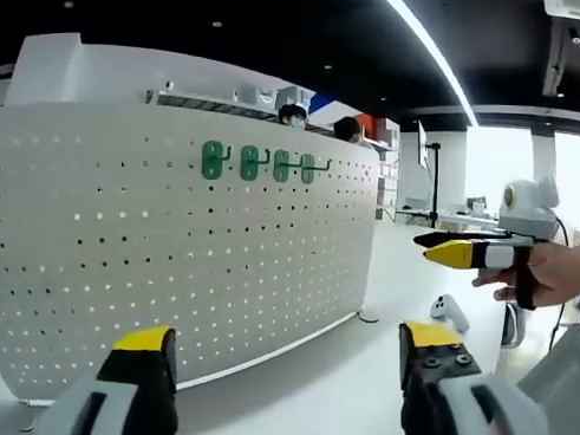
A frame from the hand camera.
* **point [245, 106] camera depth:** 240 cm
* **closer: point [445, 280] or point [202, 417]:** Point [202, 417]
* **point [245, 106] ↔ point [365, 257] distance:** 233 cm
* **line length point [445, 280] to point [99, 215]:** 92 cm
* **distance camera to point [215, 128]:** 27 cm
